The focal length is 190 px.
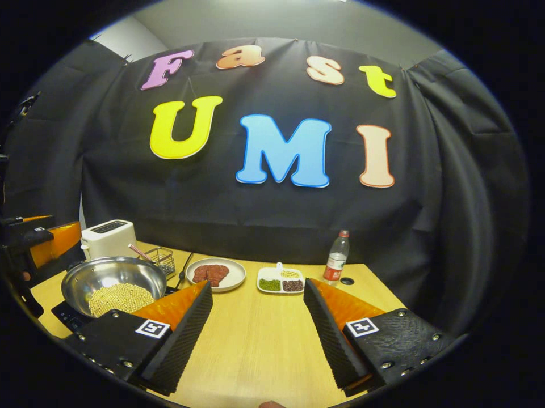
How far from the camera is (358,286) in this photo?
539mm

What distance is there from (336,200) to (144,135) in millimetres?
897

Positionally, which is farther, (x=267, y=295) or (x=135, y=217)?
(x=135, y=217)

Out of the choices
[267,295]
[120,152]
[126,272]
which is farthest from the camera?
[120,152]

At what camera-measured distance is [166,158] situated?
0.65 metres

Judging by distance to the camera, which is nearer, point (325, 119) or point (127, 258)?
point (127, 258)

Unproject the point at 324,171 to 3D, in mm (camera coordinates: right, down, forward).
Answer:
(198, -138, 666)

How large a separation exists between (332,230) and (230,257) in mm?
432

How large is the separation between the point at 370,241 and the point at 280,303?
489 millimetres

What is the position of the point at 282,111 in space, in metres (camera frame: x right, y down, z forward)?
(0.046, -0.417, 0.641)

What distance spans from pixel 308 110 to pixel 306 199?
0.41 m

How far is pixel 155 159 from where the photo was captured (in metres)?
0.65

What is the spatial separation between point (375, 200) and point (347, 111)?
17.09 inches

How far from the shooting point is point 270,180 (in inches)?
26.47

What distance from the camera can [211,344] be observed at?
0.874ft

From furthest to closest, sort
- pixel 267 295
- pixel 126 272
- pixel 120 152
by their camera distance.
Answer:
pixel 120 152, pixel 267 295, pixel 126 272

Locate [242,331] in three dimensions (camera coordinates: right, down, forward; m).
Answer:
(-0.062, 0.340, 0.328)

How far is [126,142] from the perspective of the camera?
61.6 cm

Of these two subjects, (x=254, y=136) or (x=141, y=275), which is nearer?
(x=141, y=275)

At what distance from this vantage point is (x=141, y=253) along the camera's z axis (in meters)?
0.41

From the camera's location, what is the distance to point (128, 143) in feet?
2.03

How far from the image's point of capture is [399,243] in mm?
688

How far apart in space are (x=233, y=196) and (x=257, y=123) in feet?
1.10
